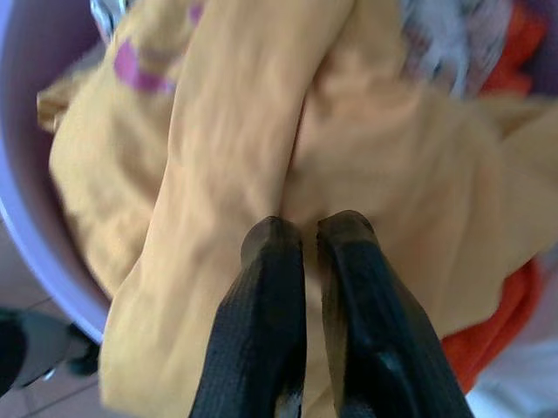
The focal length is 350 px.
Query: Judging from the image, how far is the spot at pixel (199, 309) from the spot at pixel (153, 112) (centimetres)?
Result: 7.5
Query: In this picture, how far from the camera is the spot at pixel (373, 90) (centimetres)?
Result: 9.9
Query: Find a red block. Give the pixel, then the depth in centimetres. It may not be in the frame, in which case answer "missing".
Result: missing
